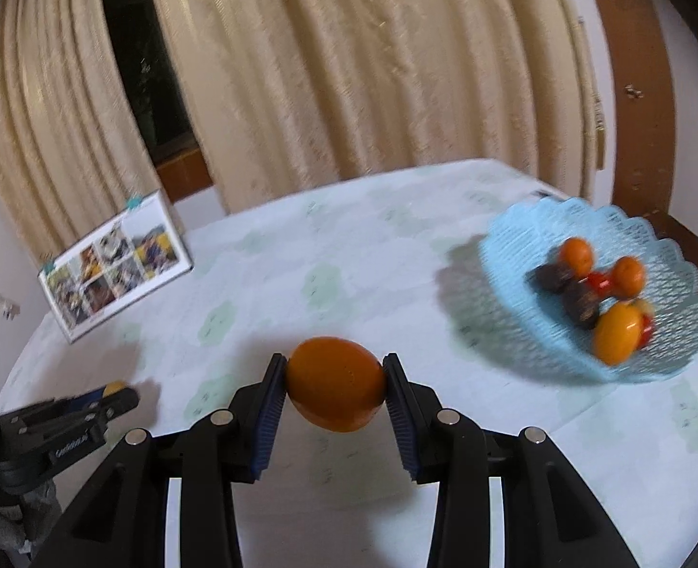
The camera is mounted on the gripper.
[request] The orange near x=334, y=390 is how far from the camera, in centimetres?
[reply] 10.1 centimetres from the camera.
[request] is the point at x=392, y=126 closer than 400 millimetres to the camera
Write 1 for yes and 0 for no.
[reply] 0
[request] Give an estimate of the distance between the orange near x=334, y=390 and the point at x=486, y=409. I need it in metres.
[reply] 0.120 metres or so.
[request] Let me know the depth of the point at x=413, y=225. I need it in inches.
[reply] The point at x=413, y=225 sits about 14.6 inches away.
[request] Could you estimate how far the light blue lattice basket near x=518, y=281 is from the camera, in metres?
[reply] Roughly 0.222 metres.
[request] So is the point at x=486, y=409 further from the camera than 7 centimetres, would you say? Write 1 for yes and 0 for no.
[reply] 1
